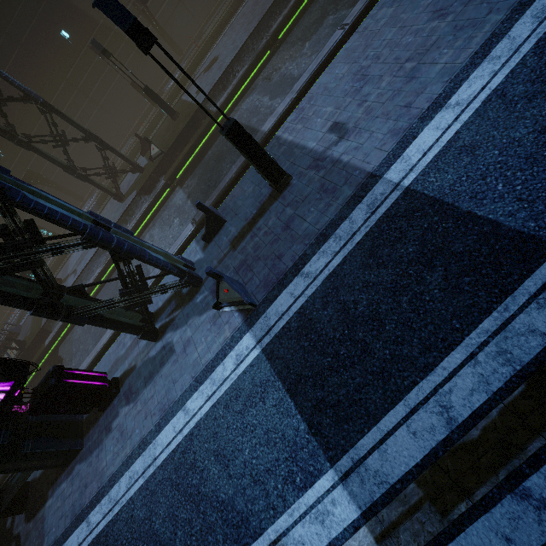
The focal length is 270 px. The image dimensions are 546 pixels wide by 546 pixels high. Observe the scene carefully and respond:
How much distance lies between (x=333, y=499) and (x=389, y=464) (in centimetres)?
116

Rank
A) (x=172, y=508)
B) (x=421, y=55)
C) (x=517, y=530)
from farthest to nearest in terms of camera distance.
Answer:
1. (x=421, y=55)
2. (x=172, y=508)
3. (x=517, y=530)

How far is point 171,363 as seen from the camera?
8789 mm

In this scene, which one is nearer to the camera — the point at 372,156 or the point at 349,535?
the point at 349,535

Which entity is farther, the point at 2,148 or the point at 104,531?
the point at 2,148

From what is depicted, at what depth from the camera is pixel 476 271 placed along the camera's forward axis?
15.1 feet

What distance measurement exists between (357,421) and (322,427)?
0.72 metres

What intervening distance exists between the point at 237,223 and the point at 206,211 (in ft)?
3.68

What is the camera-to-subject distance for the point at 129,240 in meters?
8.24

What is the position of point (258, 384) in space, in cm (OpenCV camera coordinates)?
(-33, 261, 641)

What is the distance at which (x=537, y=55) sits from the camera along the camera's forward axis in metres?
5.35

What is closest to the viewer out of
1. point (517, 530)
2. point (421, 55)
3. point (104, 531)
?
point (517, 530)

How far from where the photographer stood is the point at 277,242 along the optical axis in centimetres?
788

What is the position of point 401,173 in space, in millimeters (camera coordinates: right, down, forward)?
(2927, -2265, 6223)

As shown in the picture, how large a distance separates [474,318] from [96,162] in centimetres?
3457

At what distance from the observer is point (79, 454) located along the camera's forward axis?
1009cm

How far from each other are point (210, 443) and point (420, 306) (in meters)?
5.72

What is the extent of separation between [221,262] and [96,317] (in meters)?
4.15

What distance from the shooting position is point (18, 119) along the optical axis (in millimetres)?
24094

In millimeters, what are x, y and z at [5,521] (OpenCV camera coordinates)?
(-11458, 10654, 11695)

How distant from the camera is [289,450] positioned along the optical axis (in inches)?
212

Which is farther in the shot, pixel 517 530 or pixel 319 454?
pixel 319 454

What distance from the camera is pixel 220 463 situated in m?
6.23
